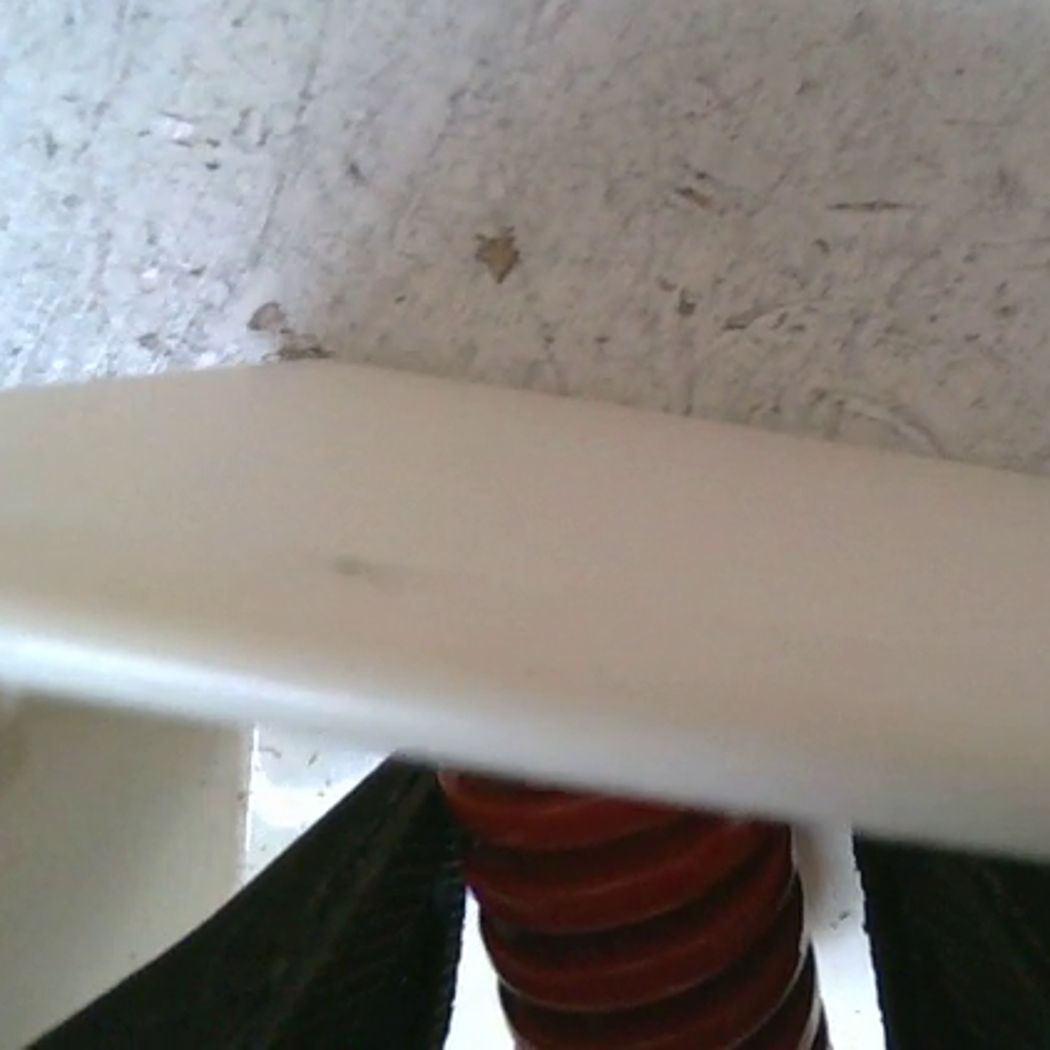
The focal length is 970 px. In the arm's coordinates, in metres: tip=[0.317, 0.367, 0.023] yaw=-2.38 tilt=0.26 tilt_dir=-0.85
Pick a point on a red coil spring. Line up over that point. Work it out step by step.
Red coil spring: pixel (640, 924)
Going straight down, the gripper lands at: (646, 782)
Offset right in the image ~ -0.001 m
Offset up in the image ~ -0.008 m
Image right, in the arm's axes = (cos(yaw), sin(yaw)) = (cos(-2.38), sin(-2.38)) = (-0.724, -0.690)
Image up, in the arm's axes = (-sin(yaw), cos(yaw)) = (0.690, -0.724)
Move = offset right * image right + offset up * image up = -0.001 * (-0.724, -0.690) + (-0.008) * (0.690, -0.724) = (-0.005, 0.006) m
Target = tip + move = (0.317, 0.367) + (-0.005, 0.006) = (0.312, 0.373) m
Distance to move = sqrt((-0.005)**2 + 0.006**2) = 0.008 m
Lined up to begin with (within 0.02 m)? 0.008 < 0.02, so yes
